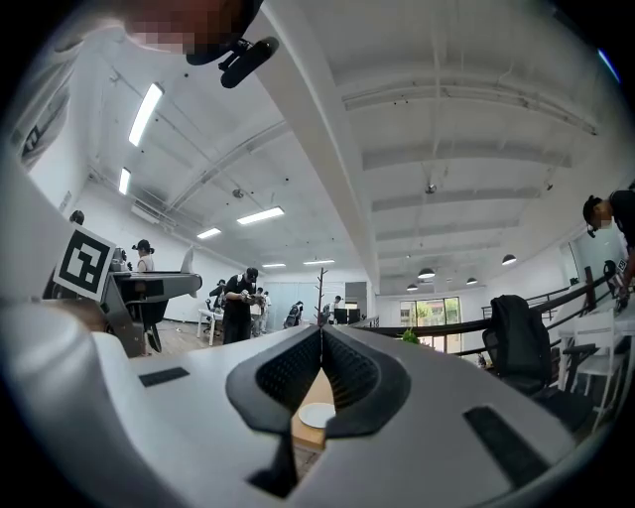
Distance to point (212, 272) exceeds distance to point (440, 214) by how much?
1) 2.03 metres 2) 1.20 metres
1) 2.03 metres
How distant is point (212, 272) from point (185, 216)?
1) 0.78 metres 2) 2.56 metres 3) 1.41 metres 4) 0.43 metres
2) 2.56 metres
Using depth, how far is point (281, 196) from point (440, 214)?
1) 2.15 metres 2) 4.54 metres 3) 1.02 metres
2) 4.54 metres
